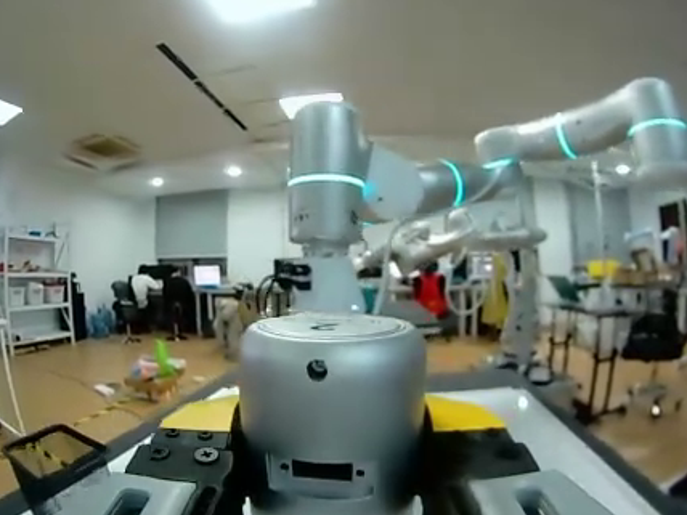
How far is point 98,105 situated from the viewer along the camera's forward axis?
241.7 centimetres

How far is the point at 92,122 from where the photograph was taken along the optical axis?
2.694 m

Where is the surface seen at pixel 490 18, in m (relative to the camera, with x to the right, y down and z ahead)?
(1.016, -1.634, 1.747)

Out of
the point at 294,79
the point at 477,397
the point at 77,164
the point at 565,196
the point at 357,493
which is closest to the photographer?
the point at 357,493

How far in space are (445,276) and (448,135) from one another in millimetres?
1817

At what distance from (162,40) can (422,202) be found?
2.405 m

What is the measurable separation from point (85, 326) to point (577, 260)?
735.1 cm

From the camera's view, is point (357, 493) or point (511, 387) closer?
point (357, 493)

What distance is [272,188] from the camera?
5.035m

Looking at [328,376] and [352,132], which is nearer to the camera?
[328,376]

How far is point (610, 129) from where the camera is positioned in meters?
0.436

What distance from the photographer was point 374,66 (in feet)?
8.125

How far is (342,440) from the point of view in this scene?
69 millimetres

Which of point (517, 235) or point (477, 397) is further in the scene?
point (517, 235)

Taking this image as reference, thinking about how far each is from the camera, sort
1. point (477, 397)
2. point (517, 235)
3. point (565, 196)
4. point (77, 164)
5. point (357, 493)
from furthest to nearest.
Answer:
point (565, 196)
point (77, 164)
point (517, 235)
point (477, 397)
point (357, 493)

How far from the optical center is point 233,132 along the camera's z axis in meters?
3.562

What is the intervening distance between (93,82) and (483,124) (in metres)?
3.998

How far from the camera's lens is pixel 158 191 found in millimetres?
4928

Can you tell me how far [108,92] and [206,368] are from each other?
2.867m

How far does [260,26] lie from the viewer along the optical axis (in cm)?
188.7

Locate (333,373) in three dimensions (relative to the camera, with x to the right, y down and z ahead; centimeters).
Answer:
(-0.2, 2.5, 7.0)

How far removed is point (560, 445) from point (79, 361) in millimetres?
4115

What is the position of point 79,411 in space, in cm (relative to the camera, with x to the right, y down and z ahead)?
(-187.3, 111.1, 169.2)
